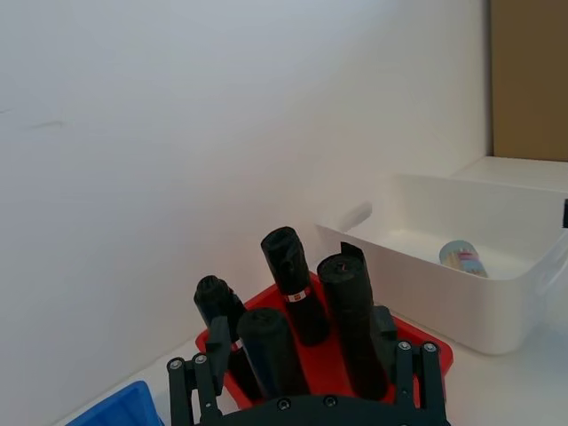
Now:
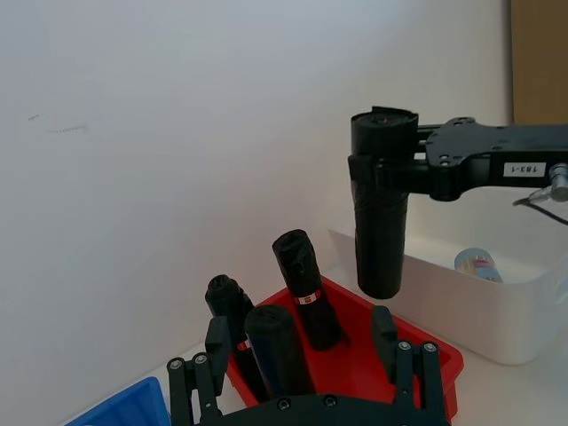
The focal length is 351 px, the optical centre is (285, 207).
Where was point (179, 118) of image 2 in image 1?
[161, 113]
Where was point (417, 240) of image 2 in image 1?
[401, 233]
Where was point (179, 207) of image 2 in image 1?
[163, 205]
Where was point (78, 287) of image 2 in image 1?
[58, 291]
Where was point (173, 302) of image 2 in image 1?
[159, 302]
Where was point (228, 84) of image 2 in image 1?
[211, 78]
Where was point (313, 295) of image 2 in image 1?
[303, 293]
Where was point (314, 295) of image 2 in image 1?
[304, 293]
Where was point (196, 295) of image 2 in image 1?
[182, 294]
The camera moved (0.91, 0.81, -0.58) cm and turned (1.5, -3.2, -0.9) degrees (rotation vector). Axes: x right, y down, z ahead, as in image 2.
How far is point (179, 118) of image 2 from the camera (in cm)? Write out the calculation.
Same point in image 1: (161, 113)
Lens distortion: small
Without the rotation = (161, 113) rotated by (-1.5, 3.2, 0.9) degrees = (185, 123)
Parallax in x = 185 - 179 = 6 px, too small to triangulate
Depth by eye ≈ 47.0 cm
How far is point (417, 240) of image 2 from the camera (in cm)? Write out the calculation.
Same point in image 1: (401, 233)
Lens distortion: small
Without the rotation = (401, 233) rotated by (-1.5, 3.2, 0.9) degrees = (423, 245)
Parallax in x = 423 - 417 = 6 px, too small to triangulate
Depth by eye ≈ 62.6 cm
